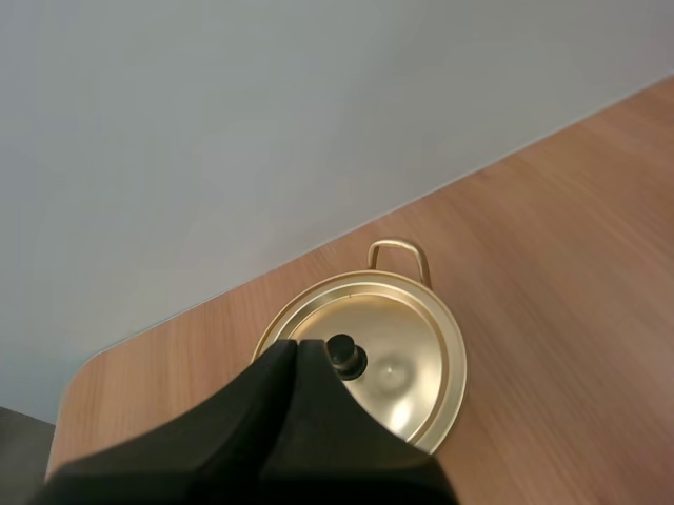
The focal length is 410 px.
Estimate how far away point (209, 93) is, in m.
0.332
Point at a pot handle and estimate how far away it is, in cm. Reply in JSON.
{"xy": [387, 242], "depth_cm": 32.9}
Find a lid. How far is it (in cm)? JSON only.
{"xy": [401, 362], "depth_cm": 28.9}
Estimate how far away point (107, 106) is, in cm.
31.5
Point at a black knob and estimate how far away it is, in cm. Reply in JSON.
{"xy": [348, 357], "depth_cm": 27.3}
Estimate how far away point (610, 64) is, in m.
0.432
